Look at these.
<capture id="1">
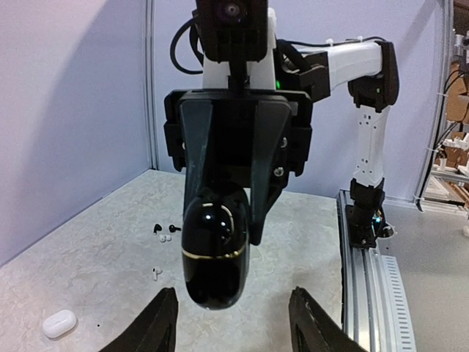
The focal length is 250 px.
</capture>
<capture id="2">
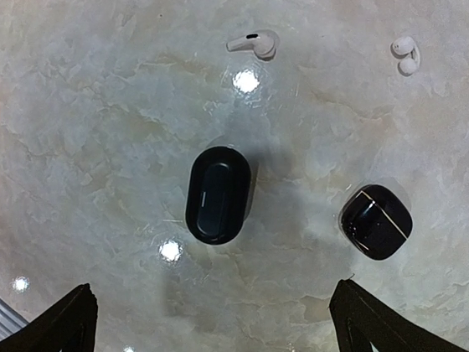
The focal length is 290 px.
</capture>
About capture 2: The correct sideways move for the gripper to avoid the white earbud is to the left.
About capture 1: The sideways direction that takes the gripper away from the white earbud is right.
